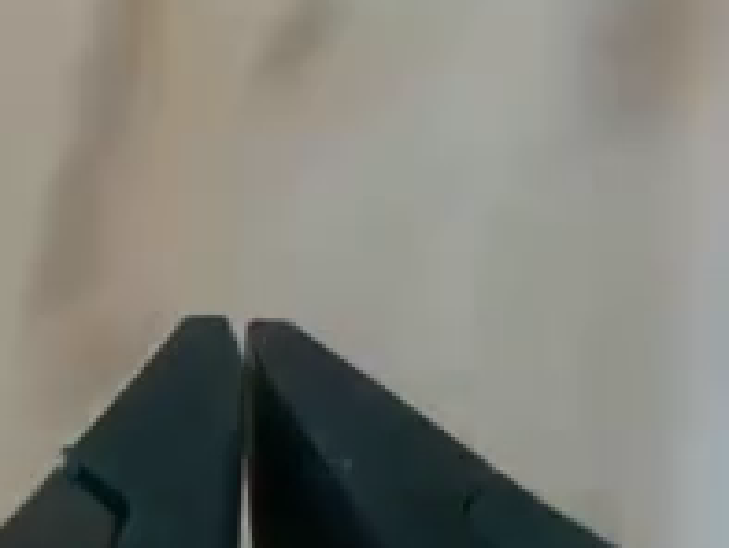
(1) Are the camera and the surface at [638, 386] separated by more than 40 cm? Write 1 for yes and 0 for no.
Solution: 0
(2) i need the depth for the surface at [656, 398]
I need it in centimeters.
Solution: It's 24.2 cm away.
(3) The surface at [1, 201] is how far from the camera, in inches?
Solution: Around 10.9 in.
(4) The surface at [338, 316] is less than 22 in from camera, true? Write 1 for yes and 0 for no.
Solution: 1
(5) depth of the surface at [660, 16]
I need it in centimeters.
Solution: 27.0 cm or so.
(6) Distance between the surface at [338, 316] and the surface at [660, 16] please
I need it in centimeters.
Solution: About 9.5 cm apart.
